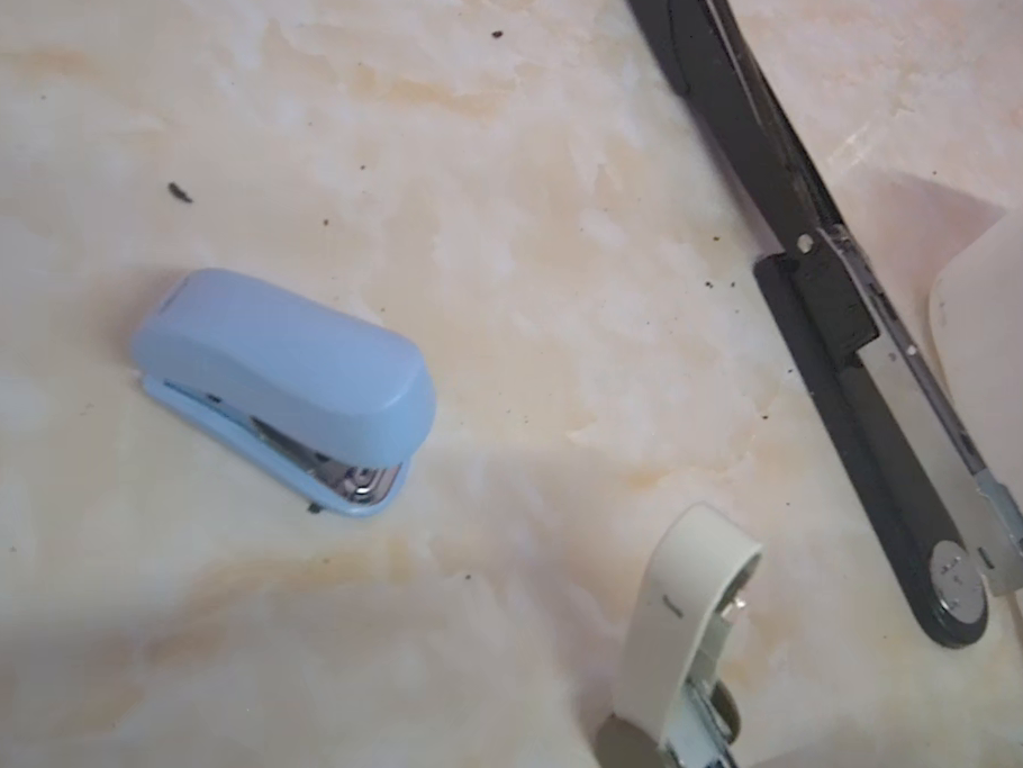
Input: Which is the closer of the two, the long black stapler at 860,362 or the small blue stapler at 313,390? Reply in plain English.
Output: Between the long black stapler at 860,362 and the small blue stapler at 313,390, the one that comes first in depth is the small blue stapler.
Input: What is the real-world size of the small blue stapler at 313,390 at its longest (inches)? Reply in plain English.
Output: Lengthwise, the small blue stapler at 313,390 comes in at around 2.2 inches.
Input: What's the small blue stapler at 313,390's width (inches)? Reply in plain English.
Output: The true width of the small blue stapler at 313,390 is 1.5 inches.
